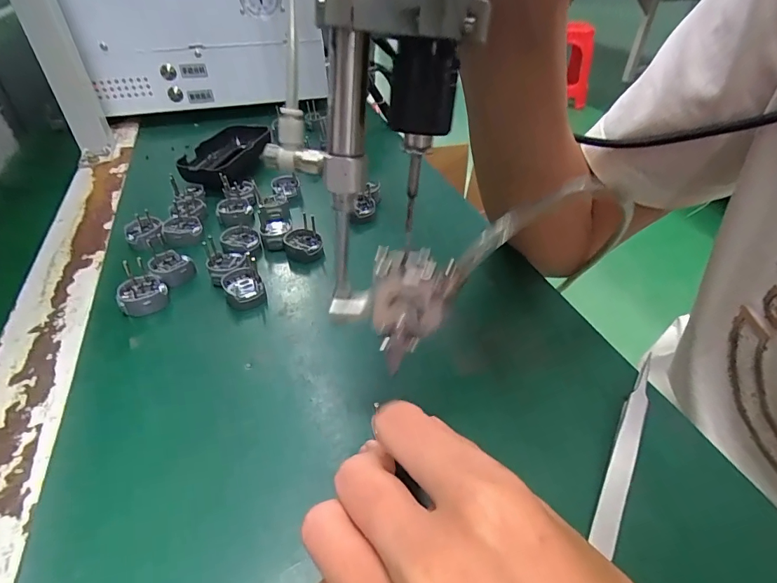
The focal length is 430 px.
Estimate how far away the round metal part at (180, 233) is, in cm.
34.0
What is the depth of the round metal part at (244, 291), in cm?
28.6
